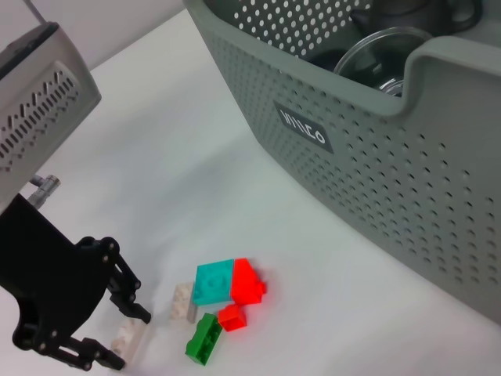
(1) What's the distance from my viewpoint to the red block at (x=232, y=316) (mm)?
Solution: 323 mm, roughly.
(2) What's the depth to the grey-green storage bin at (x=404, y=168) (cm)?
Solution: 22.1 cm, roughly.
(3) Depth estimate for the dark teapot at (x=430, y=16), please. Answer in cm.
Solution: It's about 42.2 cm away.
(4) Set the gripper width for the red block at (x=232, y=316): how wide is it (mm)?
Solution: It's about 18 mm across.
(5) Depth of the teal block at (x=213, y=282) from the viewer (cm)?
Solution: Estimated at 35.3 cm.
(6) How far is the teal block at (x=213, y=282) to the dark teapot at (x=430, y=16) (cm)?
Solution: I'd say 29.8 cm.
